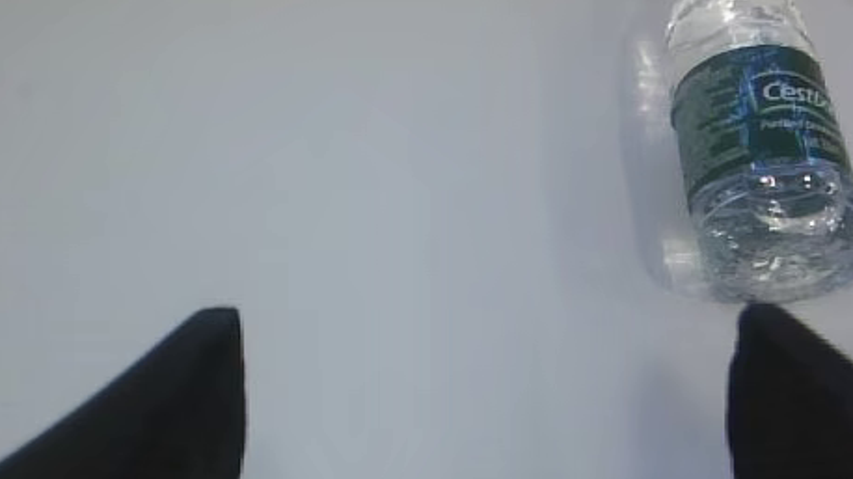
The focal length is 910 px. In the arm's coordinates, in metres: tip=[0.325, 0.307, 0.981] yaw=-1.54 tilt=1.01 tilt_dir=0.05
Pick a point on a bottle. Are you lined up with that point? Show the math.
Bottle: pixel (775, 205)
Going straight down, the gripper lands: below the picture
Error right in the picture ≈ 0.098 m
Error up in the picture ≈ 0.130 m
Picture right, in the arm's axes = (cos(yaw), sin(yaw)) = (cos(-1.54), sin(-1.54)) = (0.031, -1.000)
Picture up, in the arm's axes = (-sin(yaw), cos(yaw)) = (1.000, 0.031)
Move = error right × picture right + error up × picture up = 0.098 × (0.031, -1.000) + 0.130 × (1.000, 0.031) = (0.133, -0.094) m
New position = tip + move = (0.325, 0.307) + (0.133, -0.094) = (0.458, 0.213) m
Length of the move = √(0.133² + (-0.094)²) = 0.163 m
Lined up (within 0.02 m)? 0.163 ≥ 0.02, so no
